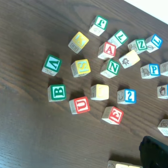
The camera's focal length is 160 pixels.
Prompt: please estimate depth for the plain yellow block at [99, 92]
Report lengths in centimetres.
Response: Roughly 34.2 cm.

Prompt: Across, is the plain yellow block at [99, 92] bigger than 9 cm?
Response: No.

